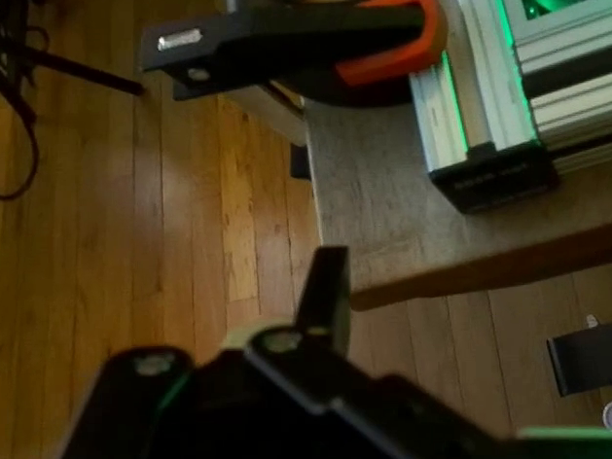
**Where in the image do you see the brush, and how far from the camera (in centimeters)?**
Not found.

**Straight-line distance, the orange clamp at (398, 39) to pixel (132, 343), in centimeters?**
122.7 cm.

